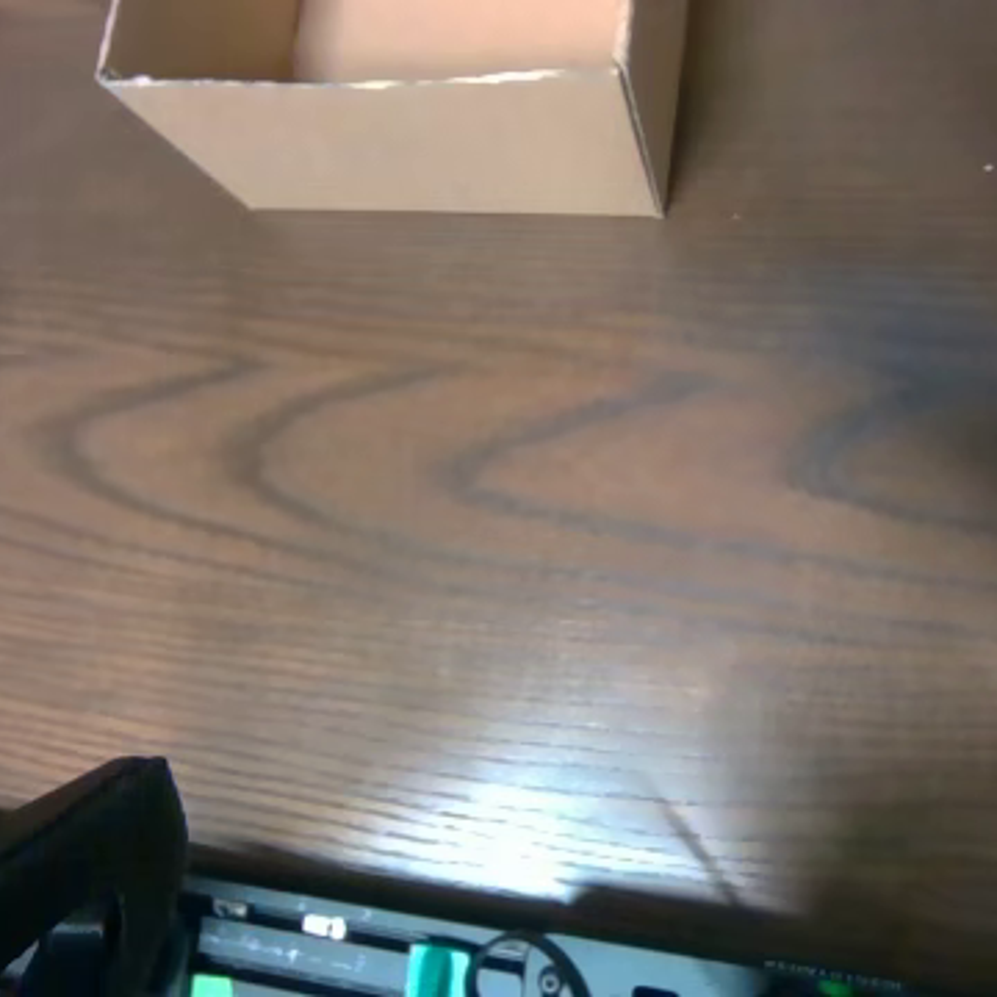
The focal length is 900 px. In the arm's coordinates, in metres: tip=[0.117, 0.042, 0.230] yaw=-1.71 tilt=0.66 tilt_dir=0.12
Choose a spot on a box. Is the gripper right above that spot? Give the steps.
Box: pixel (347, 106)
Going straight down, the gripper lands at: (728, 723)
Gap right in the picture: about -0.121 m
Gap up in the picture: about 0.207 m
Picture right, in the arm's axes = (cos(yaw), sin(yaw)) = (cos(-1.71), sin(-1.71)) = (-0.139, -0.990)
Picture up, in the arm's axes = (-sin(yaw), cos(yaw)) = (0.990, -0.139)
Move = gap right * picture right + gap up * picture up = -0.121 * (-0.139, -0.990) + 0.207 * (0.990, -0.139) = (0.222, 0.091) m
New position = tip + move = (0.117, 0.042) + (0.222, 0.091) = (0.339, 0.133) m
Distance to move = sqrt(0.222^2 + 0.091^2) = 0.240 m
Lined up (within 0.02 m)? 0.240 >= 0.02, so no
